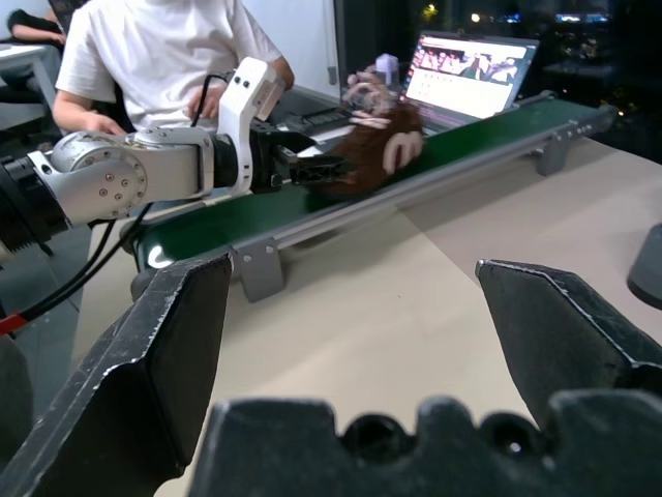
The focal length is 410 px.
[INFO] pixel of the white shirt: (x=155, y=52)
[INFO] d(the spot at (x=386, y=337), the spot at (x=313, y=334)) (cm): 6
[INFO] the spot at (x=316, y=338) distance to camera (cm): 37
